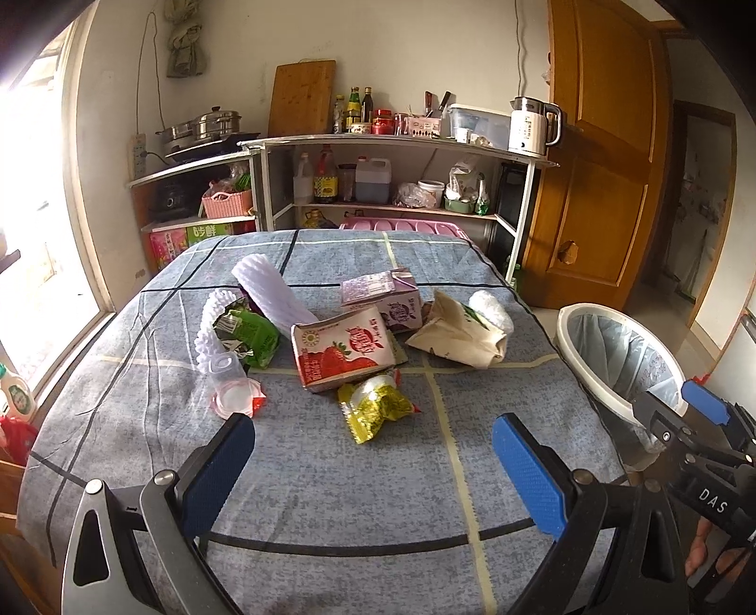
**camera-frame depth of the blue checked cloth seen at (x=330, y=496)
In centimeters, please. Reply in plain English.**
Measured from the camera, the blue checked cloth seen at (x=330, y=496) is 15.9 centimeters away.

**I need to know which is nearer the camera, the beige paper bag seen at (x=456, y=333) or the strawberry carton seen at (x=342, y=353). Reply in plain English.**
The beige paper bag seen at (x=456, y=333) and the strawberry carton seen at (x=342, y=353) differ in depth, and the closer of them is the strawberry carton.

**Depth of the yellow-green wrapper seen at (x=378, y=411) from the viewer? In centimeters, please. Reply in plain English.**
Seen from the camera, the yellow-green wrapper seen at (x=378, y=411) lies at a depth of 19.6 centimeters.

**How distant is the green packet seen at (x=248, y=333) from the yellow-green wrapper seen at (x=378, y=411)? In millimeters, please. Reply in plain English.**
A string stretched from the yellow-green wrapper seen at (x=378, y=411) to the green packet seen at (x=248, y=333) would measure 136 millimeters.

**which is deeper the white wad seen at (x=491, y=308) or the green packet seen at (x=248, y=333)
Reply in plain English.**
Of the white wad seen at (x=491, y=308) and the green packet seen at (x=248, y=333), the more remote from the camera is the white wad.

